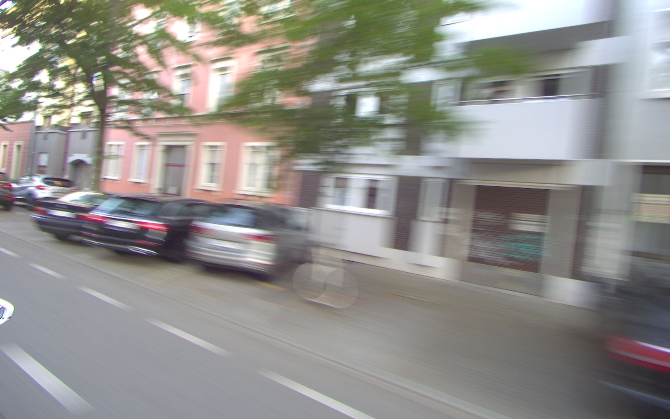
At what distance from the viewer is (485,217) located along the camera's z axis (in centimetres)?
944

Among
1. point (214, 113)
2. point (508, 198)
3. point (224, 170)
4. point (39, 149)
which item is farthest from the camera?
point (39, 149)

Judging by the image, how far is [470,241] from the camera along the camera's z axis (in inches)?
378

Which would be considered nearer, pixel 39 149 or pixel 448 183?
pixel 448 183

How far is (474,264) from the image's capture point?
9.52 m

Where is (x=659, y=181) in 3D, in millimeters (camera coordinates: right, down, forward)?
(7276, -810, 7770)

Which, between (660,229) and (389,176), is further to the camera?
(389,176)

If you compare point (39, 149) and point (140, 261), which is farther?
point (39, 149)

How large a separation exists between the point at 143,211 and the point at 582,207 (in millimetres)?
9956

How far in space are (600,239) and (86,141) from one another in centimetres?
2651

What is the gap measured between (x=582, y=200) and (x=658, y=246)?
1.72 metres

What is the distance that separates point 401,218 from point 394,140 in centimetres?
481

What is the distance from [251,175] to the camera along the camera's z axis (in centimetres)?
1475

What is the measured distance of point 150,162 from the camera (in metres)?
17.8

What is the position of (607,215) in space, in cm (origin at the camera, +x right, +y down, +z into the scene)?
(625, -6, 794)

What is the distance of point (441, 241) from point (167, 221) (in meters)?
7.14

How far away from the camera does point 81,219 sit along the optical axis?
8.22 meters

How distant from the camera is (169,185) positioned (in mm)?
17437

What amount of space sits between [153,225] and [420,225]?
22.8 ft

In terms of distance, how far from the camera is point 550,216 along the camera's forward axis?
8664 mm

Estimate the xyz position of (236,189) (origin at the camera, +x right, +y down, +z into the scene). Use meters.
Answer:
(-4.19, -1.21, 14.44)

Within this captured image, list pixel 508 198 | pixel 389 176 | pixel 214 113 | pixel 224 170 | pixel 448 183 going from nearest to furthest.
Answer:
pixel 214 113
pixel 508 198
pixel 448 183
pixel 389 176
pixel 224 170

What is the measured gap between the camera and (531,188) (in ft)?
29.3
